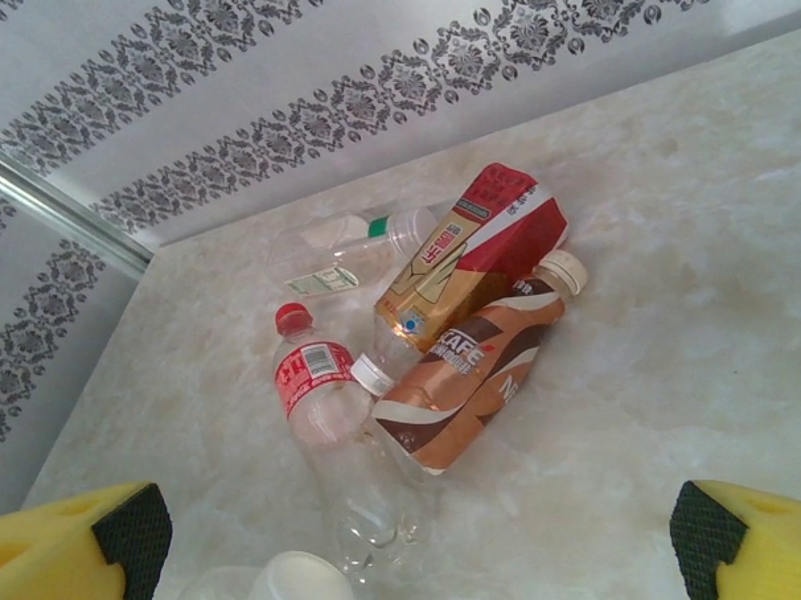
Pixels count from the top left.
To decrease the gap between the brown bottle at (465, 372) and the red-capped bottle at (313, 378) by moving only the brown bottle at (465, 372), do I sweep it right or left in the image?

left

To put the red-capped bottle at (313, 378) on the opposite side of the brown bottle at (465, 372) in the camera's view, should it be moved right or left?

right

